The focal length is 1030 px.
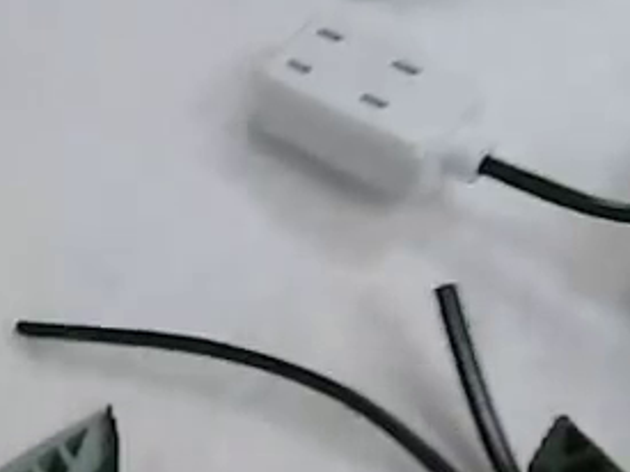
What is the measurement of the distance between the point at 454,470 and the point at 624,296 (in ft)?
0.194

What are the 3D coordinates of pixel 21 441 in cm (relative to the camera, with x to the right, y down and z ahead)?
(-6.5, 4.6, 22.4)

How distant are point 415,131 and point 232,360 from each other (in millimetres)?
65

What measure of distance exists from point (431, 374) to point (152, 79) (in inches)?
4.34

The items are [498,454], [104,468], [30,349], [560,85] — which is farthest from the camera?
[560,85]

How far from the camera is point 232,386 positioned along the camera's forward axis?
0.231 m

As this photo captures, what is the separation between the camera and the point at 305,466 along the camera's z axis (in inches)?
8.73

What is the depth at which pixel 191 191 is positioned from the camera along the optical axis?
25.8 centimetres

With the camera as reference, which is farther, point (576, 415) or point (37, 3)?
point (37, 3)

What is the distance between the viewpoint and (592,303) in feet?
0.792

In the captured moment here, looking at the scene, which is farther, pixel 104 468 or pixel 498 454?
pixel 498 454

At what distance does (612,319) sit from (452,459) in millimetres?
49

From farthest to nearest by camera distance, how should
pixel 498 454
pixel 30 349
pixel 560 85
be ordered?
pixel 560 85 > pixel 30 349 > pixel 498 454

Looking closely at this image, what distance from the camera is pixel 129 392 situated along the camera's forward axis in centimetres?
23.0

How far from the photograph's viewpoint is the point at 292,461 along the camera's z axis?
0.222 m

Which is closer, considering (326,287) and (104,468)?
(104,468)

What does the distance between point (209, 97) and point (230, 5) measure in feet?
0.107

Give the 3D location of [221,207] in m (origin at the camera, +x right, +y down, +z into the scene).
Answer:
(-0.023, -0.007, 0.256)

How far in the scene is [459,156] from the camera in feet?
0.777

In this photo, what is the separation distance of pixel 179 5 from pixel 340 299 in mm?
103

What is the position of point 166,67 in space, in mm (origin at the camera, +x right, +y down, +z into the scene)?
(-40, -46, 279)

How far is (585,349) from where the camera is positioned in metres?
0.236

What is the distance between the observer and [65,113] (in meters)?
0.272
